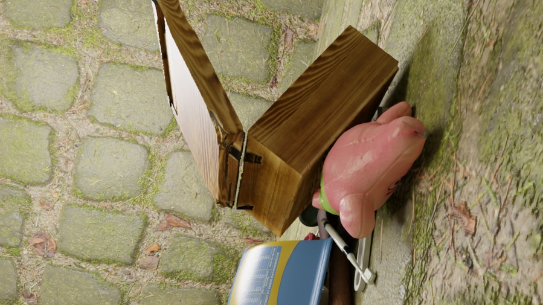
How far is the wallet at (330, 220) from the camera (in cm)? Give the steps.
Opposite edges: (322, 210), (322, 239)
Physical span across the view ~ 4.9 cm
Span in pixels = 239 - 210 = 29 px
Focal length ~ 550 px
Depth = focal length * physical span / span in pixels = 550 * 4.9 / 29 = 92.9 cm
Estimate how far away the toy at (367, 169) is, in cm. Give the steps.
Opposite edges: (406, 101), (336, 214)
Physical span across the view ~ 16.1 cm
Span in pixels = sqrt((406 - 336)**2 + (214 - 101)**2) = 133 px
Depth = focal length * physical span / span in pixels = 550 * 16.1 / 133 = 66.6 cm
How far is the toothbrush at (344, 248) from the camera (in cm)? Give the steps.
Opposite edges: (318, 218), (373, 284)
Physical span across the view ~ 12.3 cm
Span in pixels = sqrt((373 - 318)**2 + (284 - 218)**2) = 86 px
Depth = focal length * physical span / span in pixels = 550 * 12.3 / 86 = 78.7 cm
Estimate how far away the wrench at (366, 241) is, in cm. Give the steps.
Opposite edges: (378, 108), (368, 285)
Physical span across the view ~ 25.6 cm
Span in pixels = sqrt((378 - 368)**2 + (285 - 108)**2) = 177 px
Depth = focal length * physical span / span in pixels = 550 * 25.6 / 177 = 79.5 cm
